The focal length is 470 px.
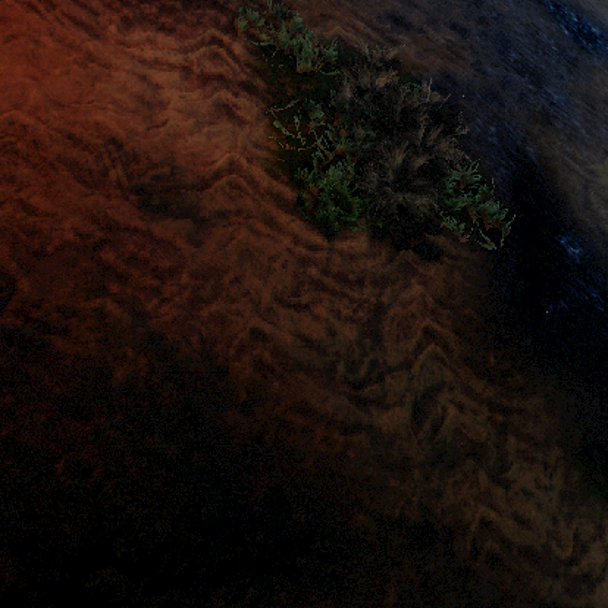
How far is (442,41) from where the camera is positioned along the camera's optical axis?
6.04m

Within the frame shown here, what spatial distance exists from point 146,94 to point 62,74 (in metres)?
0.55

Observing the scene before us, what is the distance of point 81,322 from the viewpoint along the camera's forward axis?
2660mm

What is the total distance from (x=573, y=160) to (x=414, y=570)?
557 cm

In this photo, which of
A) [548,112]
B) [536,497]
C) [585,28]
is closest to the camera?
[536,497]

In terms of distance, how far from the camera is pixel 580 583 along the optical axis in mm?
3197

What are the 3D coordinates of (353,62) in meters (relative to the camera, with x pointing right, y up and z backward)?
(0.52, 2.51, -4.93)

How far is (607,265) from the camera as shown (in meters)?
5.27

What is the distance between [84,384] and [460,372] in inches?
103

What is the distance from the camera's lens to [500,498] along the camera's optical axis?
322cm

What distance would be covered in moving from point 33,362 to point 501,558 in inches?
122

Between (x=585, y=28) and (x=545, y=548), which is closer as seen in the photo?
(x=545, y=548)

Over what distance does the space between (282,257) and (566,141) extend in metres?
4.89

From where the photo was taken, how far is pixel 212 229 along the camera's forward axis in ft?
10.9

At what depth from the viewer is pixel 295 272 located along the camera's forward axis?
11.3ft

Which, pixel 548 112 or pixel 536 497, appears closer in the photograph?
pixel 536 497

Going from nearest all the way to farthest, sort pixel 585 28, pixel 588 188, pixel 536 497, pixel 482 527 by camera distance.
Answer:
1. pixel 482 527
2. pixel 536 497
3. pixel 588 188
4. pixel 585 28

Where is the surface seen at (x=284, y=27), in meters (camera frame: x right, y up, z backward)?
(-0.18, 2.63, -4.55)

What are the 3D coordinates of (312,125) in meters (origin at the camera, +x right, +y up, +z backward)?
(0.08, 1.58, -4.20)

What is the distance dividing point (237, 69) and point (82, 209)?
2013 millimetres

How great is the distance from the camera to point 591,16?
375 inches

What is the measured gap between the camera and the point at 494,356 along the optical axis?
151 inches

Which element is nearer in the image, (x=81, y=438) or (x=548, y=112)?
(x=81, y=438)
